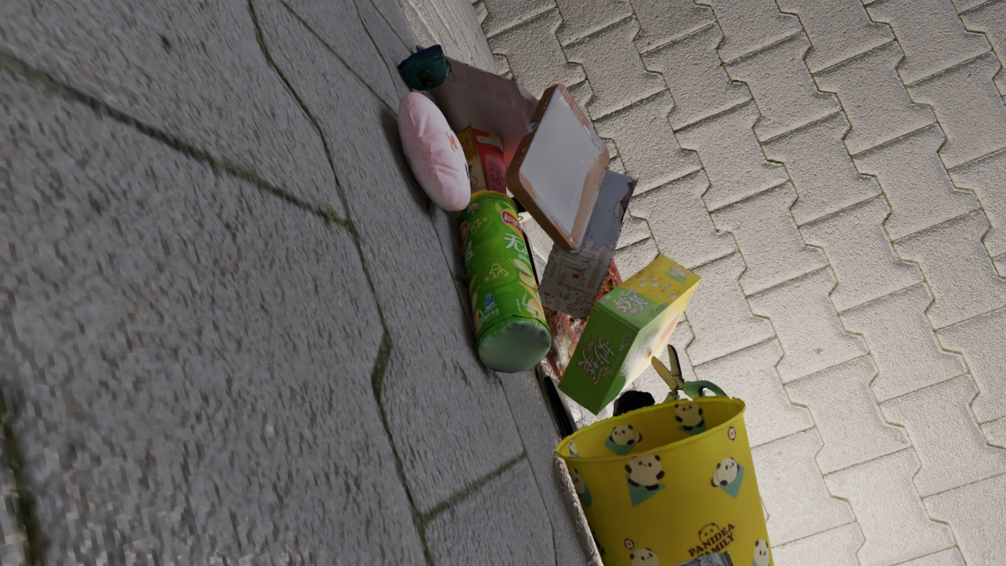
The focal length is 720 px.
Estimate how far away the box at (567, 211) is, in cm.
91.6
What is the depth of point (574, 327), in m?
1.039
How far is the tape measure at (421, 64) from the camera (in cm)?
85.8
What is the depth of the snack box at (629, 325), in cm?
99.8
